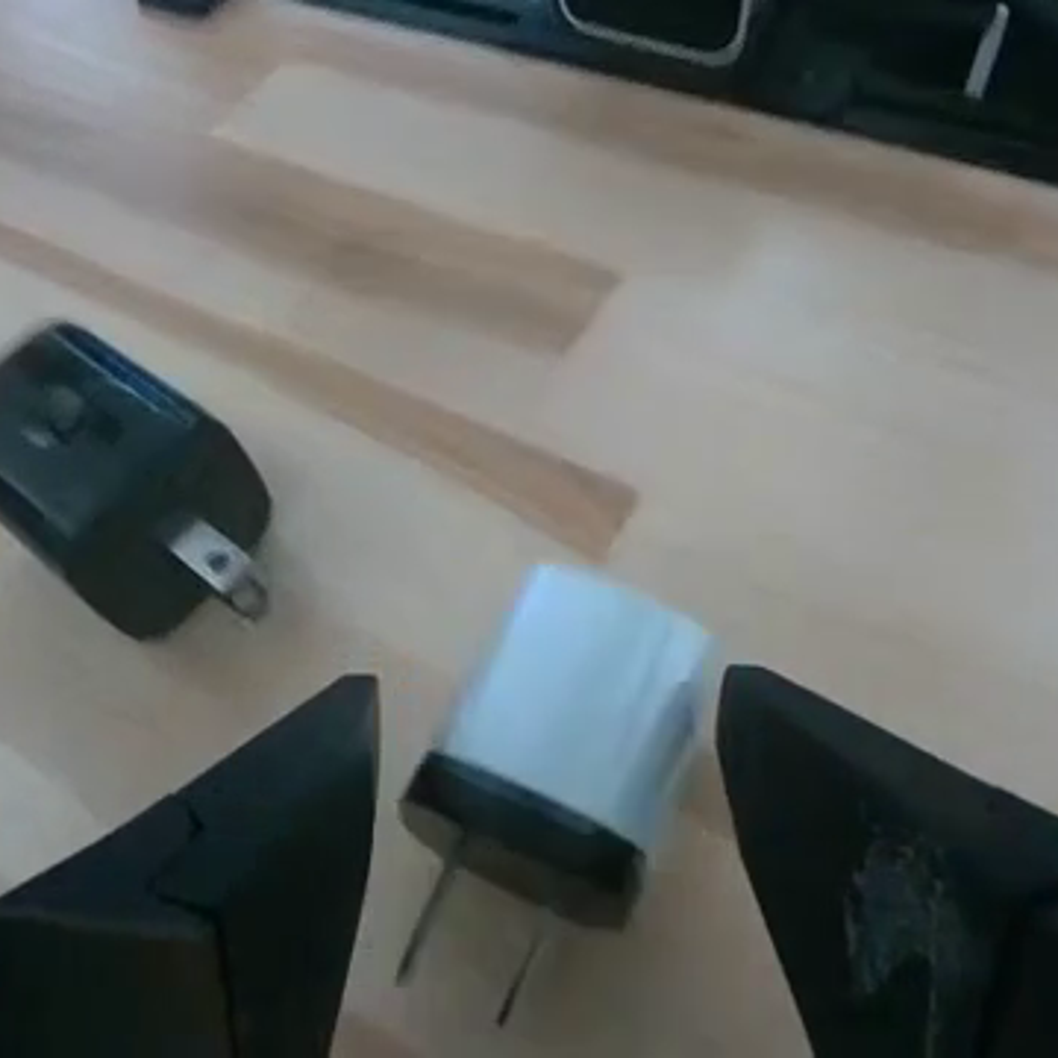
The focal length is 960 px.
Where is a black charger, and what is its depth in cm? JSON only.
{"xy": [101, 506], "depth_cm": 13.2}
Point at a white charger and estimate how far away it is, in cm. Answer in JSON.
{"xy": [553, 730], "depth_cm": 10.7}
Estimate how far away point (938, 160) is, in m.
0.188
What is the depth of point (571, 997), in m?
0.120
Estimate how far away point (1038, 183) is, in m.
0.181
